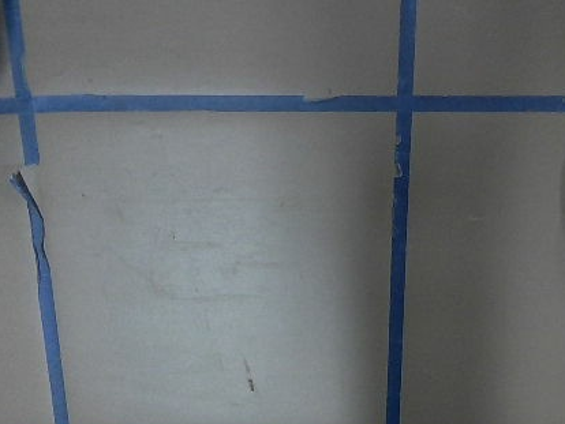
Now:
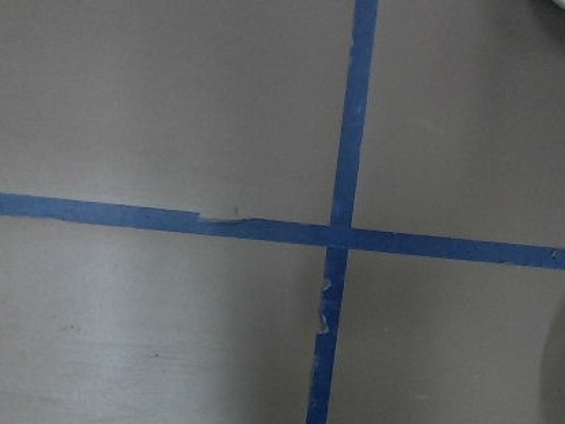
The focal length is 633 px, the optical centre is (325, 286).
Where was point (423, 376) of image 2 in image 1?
[474, 203]
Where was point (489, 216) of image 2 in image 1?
[513, 76]
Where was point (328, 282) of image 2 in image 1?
[399, 138]
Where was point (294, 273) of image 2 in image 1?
[374, 134]
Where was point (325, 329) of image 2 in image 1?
[400, 173]
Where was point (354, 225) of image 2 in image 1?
[414, 93]
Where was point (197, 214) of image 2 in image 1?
[301, 97]
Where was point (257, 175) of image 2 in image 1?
[343, 63]
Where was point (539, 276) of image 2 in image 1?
[554, 118]
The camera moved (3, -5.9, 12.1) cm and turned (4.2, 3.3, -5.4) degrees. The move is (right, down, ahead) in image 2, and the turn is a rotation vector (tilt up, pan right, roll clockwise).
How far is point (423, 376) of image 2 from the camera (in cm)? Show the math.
In image 1: (474, 203)
Lens distortion: small
With the camera's turn undone = (474, 203) rotated by (-4.2, -3.3, 5.4) degrees = (440, 263)
Shift in y = 263 - 376 = -113 px
Pixels from centre = 263 - 286 = -23 px
Depth = (focal length * move down - pixels from centre * move ahead) / shift = (633 * (-5.9) - (-23) * 12.1) / (-113) = (-3734.7 - (-278.3)) / (-113) = -3456.4 / (-113) = 30.6 cm
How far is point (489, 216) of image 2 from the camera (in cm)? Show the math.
In image 1: (513, 76)
Lens distortion: small
With the camera's turn undone = (513, 76) rotated by (-4.2, -3.3, 5.4) degrees = (487, 145)
Shift in y = 145 - 216 = -71 px
Pixels from centre = 145 - 286 = -141 px
Depth = (focal length * move down - pixels from centre * move ahead) / shift = (633 * (-5.9) - (-141) * 12.1) / (-71) = (-3734.7 - (-1706.1)) / (-71) = -2028.6 / (-71) = 28.6 cm
